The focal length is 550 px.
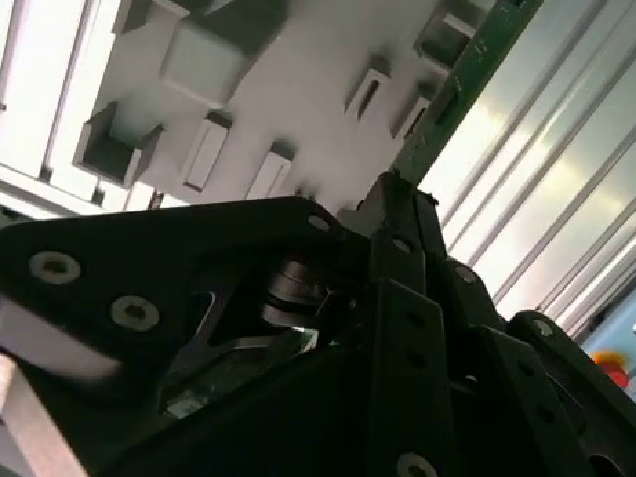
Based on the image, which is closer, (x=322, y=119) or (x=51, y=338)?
(x=51, y=338)

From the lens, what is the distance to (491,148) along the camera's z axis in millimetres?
380

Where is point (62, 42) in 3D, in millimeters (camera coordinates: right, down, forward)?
(-166, -129, 370)

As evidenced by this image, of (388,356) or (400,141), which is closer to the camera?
(388,356)

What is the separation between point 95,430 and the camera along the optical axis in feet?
0.234

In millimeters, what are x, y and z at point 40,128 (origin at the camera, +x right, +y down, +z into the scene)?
(-196, -78, 404)

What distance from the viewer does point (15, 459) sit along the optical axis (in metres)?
0.086

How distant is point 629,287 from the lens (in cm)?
41.7

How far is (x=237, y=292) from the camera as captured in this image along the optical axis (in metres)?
0.110

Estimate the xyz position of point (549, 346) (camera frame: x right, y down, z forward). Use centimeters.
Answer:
(5.0, 2.3, 11.4)

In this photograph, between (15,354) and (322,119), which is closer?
(15,354)

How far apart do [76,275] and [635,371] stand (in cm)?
47.5

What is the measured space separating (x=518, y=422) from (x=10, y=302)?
0.237 ft

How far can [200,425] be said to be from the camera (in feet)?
0.223

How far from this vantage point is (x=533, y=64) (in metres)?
0.348

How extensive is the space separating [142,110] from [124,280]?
328 millimetres

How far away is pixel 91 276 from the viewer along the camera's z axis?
3.11 inches

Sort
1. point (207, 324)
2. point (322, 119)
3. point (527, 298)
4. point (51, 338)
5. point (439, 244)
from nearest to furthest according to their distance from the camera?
point (51, 338)
point (207, 324)
point (439, 244)
point (322, 119)
point (527, 298)

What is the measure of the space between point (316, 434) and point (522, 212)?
369 mm

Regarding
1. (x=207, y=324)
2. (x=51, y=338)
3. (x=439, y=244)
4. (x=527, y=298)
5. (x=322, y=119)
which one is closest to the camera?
(x=51, y=338)

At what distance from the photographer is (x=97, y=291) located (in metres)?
0.077

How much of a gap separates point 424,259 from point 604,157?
31.7 centimetres

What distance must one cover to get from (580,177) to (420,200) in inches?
11.12
